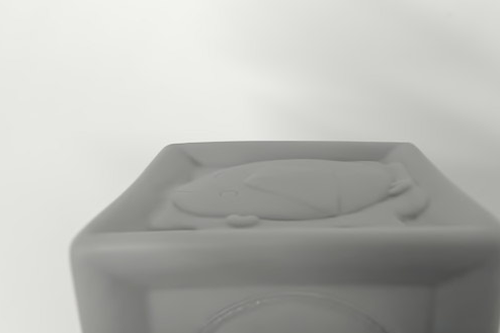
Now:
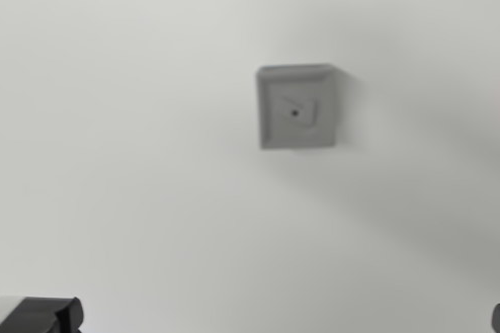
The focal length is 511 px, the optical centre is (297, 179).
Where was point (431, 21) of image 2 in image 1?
[436, 18]
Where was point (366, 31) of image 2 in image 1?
[315, 36]
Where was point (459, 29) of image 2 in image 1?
[487, 33]
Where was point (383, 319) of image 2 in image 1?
out of view
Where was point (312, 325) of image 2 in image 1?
out of view
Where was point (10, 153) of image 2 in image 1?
out of view
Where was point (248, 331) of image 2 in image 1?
out of view
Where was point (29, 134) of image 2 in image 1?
out of view
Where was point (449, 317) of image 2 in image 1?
out of view
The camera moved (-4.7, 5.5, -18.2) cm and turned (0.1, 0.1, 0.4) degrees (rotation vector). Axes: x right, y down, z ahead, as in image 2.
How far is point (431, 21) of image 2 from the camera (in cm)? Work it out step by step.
In image 1: (436, 18)
Lens distortion: small
Corrected for the turn = (436, 18) rotated by (-0.1, -0.1, -0.4) degrees = (434, 18)
Parallax in x = 434 − 431 = 3 px, too small to triangulate
Estimated depth ≈ 39.2 cm
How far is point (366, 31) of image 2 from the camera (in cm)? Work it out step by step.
In image 1: (315, 36)
Lens distortion: small
Corrected for the turn = (315, 36) rotated by (-0.1, -0.1, -0.4) degrees = (313, 37)
Parallax in x = 313 − 366 = -53 px
Pixels from centre = 313 − 297 = 16 px
Depth = (focal length × move right − pixels from centre × move ahead) / parallax = (511 × (-4.7) − 16 × (-18.2)) / (-53) = (-2401.7 − (-291.2)) / (-53) = -2110.5 / (-53) = 39.8 cm
